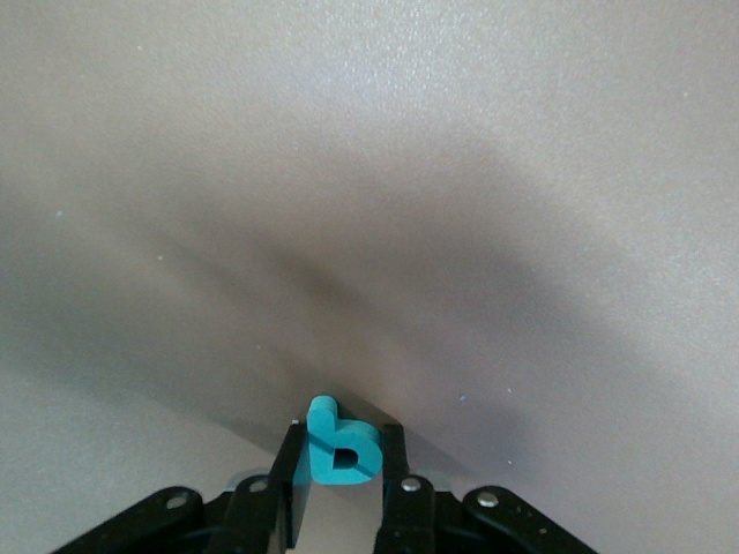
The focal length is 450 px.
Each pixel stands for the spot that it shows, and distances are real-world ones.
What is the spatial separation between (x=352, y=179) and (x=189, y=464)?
121 millimetres

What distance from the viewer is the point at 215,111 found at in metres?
0.13

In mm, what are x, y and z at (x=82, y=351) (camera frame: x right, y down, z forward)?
(-99, 24, 152)

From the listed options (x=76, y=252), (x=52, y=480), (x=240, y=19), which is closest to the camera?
(x=240, y=19)

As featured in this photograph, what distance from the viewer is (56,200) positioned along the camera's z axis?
0.444 ft

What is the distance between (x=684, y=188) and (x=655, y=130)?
1.9cm

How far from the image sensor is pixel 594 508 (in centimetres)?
16.5

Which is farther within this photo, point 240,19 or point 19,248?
point 19,248

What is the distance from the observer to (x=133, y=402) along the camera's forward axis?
0.16 meters

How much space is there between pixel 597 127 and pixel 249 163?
0.10 metres

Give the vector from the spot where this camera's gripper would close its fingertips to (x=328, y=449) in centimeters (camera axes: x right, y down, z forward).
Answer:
(-0.4, -0.7, -1.6)

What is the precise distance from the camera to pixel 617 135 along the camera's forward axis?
12.4cm

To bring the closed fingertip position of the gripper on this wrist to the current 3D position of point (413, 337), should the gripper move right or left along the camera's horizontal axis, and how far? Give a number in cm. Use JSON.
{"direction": "right", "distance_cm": 2.4}

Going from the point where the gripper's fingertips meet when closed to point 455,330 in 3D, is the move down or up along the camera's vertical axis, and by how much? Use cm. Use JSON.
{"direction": "up", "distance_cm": 4.7}

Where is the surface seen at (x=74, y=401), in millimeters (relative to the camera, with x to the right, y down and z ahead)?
(-107, 43, 158)

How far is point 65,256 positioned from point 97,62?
0.06 metres

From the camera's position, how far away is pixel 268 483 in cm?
11.9

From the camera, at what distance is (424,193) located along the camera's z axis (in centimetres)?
13.1

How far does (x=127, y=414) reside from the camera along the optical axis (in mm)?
159

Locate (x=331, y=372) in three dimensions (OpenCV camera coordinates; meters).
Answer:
(-0.014, 0.030, 0.151)

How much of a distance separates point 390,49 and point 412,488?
0.12 m

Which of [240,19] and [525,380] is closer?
[240,19]

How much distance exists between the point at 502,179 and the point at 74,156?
126mm

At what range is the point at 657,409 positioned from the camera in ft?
0.49

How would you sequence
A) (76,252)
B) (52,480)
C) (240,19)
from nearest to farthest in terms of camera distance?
(240,19), (76,252), (52,480)

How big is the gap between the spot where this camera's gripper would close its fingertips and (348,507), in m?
0.02

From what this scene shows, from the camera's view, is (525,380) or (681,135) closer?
(681,135)
